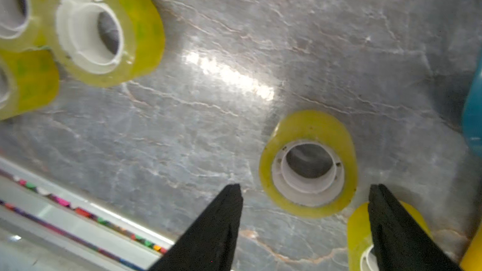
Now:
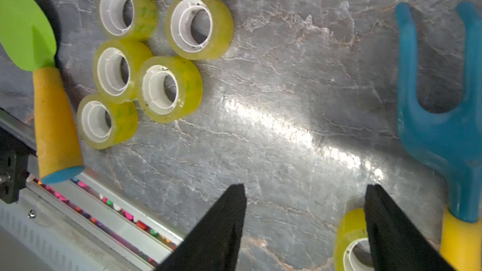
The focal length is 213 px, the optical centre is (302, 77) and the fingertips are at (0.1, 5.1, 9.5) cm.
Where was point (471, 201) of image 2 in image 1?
out of view
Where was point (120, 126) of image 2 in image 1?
[26, 87]
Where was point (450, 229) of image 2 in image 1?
out of view
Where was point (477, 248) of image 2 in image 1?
out of view
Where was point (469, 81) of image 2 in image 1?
out of view
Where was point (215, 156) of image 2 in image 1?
[187, 133]
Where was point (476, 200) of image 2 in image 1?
out of view
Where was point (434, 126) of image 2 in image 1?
out of view
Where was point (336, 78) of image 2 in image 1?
[373, 37]
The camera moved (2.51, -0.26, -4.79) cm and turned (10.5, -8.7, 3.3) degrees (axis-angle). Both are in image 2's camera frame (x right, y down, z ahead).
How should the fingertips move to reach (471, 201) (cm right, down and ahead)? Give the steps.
Match in image 1: out of view, so can't triangulate
Depth ≈ 11.2 cm
Right of the camera ≈ 8.9 cm
Down from the camera ≈ 6.1 cm
From the fingertips = (right, down, depth) - fingertips = (8.9, 6.1, 11.2) - (0.1, 5.1, 9.5) = (8.8, 1.0, 1.7) cm
Would the fingertips close on that exact spot? no
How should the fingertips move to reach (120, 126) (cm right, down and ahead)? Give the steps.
Match in image 1: (26, 87)
Lens distortion: small
With the camera's turn undone = (26, 87) rotated by (-10.5, 8.7, -3.3) degrees = (95, 135)
Shift in x = 95 - 120 = -25 px
Pixels from centre = 95 - 302 = -207 px
Depth = (focal length × move right - pixels from centre × move ahead) / shift = (213 × 2.51 - (-207) × (-4.79)) / (-25) = (534.63 - 991.53) / (-25) = -456.9 / (-25) = 18.3 cm
Right of the camera ≈ -15.6 cm
Down from the camera ≈ 3.9 cm
From the fingertips = (right, down, depth) - fingertips = (-15.6, 3.9, 18.3) - (0.1, 5.1, 9.5) = (-15.7, -1.2, 8.8) cm
Would the fingertips close on that exact spot? no
